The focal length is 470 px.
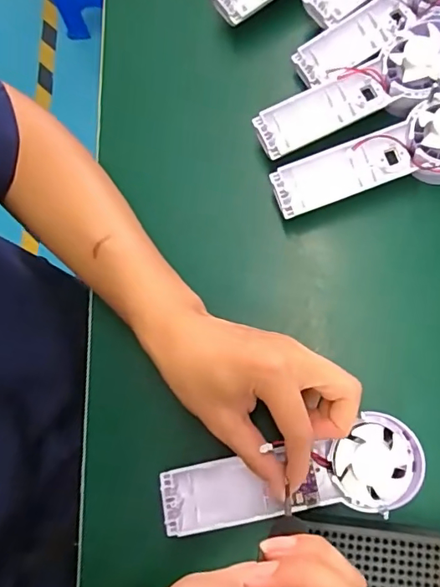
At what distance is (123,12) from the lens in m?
0.483

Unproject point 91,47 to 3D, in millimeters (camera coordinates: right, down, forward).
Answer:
(-332, -683, 1364)

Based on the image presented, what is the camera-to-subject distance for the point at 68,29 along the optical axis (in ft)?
4.404

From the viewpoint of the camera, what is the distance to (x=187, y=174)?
1.453ft

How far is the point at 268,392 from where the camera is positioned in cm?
28.1

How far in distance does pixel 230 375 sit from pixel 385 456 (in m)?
0.116

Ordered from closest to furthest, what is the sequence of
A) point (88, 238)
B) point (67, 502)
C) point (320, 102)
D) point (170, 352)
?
1. point (170, 352)
2. point (88, 238)
3. point (320, 102)
4. point (67, 502)

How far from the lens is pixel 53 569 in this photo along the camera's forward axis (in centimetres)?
41.7

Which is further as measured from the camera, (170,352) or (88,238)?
(88,238)

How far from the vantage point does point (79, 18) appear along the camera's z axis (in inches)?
50.89

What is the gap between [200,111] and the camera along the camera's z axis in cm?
45.0

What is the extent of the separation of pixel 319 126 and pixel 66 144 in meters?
0.198

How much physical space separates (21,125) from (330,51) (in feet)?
0.852

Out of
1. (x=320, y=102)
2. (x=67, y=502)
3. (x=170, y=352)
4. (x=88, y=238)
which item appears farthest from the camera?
(x=67, y=502)

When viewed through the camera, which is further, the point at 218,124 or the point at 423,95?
the point at 218,124

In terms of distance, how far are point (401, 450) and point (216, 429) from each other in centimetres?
12.5

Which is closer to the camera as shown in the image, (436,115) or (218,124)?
(436,115)

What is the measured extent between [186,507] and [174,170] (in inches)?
11.29

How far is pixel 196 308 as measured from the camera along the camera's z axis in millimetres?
335

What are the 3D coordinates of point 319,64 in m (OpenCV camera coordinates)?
(0.093, -0.204, 0.402)

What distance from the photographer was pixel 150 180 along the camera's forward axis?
0.454 meters

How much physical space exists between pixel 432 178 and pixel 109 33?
34.8cm

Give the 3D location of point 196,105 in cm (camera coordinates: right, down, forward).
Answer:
(-1.6, -17.9, 45.3)
